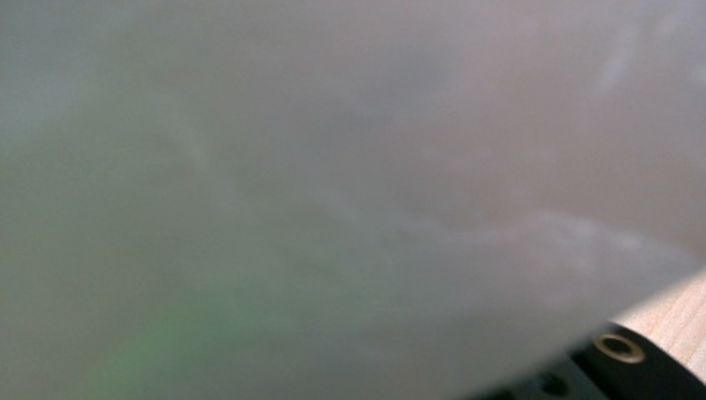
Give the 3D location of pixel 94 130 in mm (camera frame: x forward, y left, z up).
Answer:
(103, 74, 20)

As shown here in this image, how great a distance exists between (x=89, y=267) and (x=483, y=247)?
10.0 centimetres

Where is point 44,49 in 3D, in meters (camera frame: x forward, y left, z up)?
(0.104, 0.089, 0.044)

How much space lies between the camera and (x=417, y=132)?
5.12 inches

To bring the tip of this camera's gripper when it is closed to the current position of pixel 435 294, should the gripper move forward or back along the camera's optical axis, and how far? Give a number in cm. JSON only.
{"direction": "back", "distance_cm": 2.5}

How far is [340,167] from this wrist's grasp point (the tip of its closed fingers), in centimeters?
2.2

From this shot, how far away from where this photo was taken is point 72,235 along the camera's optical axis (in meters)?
0.089

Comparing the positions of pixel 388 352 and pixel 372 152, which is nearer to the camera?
pixel 388 352

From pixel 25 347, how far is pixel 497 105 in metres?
0.162

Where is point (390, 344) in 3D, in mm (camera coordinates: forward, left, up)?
(81, -8, -32)

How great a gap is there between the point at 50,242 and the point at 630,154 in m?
0.182

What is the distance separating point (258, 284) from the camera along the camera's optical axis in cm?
8.7

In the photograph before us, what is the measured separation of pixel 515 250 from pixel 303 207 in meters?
0.059

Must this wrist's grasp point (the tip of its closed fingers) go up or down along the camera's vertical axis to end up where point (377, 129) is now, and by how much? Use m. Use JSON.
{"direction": "up", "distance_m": 0.032}

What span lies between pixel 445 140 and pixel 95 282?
11.2 centimetres

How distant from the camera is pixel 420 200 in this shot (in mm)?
110

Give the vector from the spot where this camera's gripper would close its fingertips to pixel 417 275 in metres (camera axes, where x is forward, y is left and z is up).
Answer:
(-0.022, -0.007, -0.012)

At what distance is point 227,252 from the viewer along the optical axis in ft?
0.298

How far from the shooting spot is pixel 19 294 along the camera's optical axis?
0.269 feet

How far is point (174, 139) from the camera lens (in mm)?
108

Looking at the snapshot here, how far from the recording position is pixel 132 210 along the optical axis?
3.67 inches

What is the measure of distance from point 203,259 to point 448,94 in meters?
0.109

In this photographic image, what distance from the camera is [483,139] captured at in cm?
13.3

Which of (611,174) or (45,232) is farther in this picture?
(611,174)

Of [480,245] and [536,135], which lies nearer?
[480,245]
